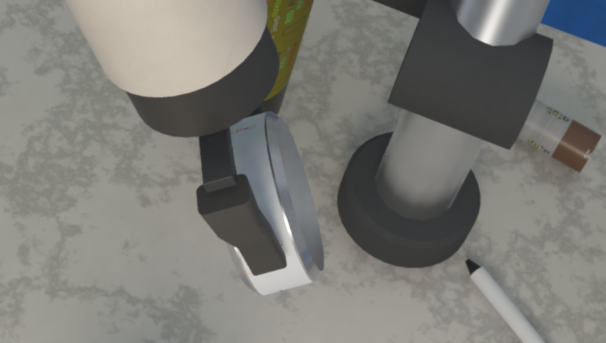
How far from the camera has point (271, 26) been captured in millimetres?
920

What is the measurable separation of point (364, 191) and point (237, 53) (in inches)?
16.77

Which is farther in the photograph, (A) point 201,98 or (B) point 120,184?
(B) point 120,184

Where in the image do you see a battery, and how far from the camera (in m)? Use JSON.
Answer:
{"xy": [559, 136], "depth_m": 1.045}

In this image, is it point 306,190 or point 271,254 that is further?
point 306,190

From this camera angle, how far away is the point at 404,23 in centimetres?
111.6

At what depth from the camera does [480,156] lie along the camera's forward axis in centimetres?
105.7

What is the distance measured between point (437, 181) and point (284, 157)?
298mm

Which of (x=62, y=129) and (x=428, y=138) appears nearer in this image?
(x=428, y=138)

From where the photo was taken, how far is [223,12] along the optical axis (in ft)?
1.784

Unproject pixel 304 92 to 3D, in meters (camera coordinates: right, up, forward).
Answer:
(0.001, 0.060, 1.058)

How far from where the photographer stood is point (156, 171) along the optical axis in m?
0.993

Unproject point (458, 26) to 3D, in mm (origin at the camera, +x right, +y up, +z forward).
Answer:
(94, 88, 848)

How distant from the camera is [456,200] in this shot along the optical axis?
3.236 ft

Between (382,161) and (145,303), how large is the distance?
0.620ft

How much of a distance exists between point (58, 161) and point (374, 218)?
226 millimetres

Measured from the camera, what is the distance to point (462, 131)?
0.871 metres

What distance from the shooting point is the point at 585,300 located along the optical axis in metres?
1.003
